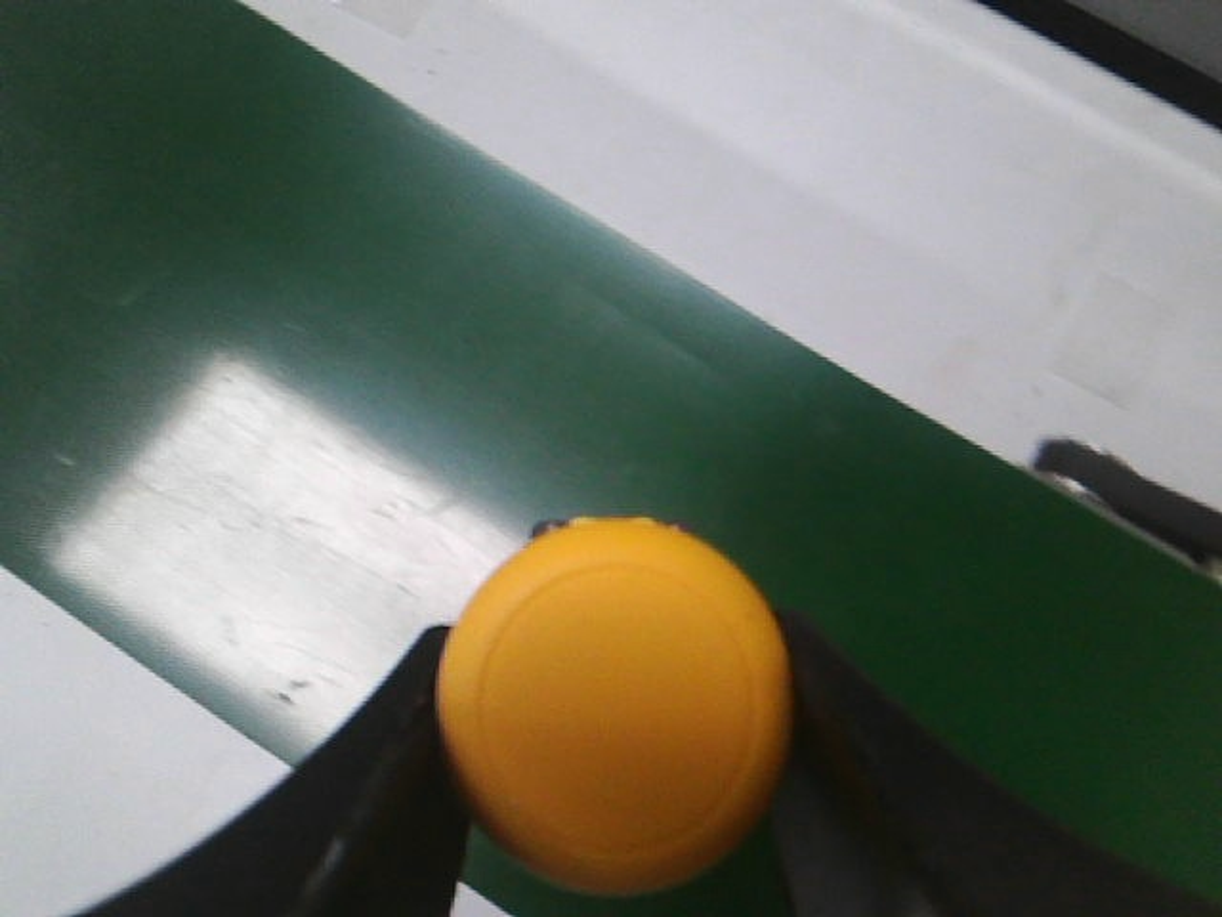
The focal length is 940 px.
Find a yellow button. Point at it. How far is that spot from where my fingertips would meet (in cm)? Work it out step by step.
Where the fingertips would meet: at (629, 694), depth ≈ 11.7 cm
Yellow button: at (613, 682), depth ≈ 9.5 cm
Ahead = object depth - fingertip depth = 9.5 - 11.7 = -2.2 cm
Right of the fingertips ≈ -0.2 cm
Down from the fingertips ≈ -0.7 cm
Straight-line distance = sqrt(ahead^2 + right^2 + down^2) = sqrt((-2.2)^2 + (-0.2)^2 + (-0.7)^2) = 2.3 cm
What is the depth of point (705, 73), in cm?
33.5
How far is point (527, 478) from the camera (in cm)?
22.7
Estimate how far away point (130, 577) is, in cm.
22.1
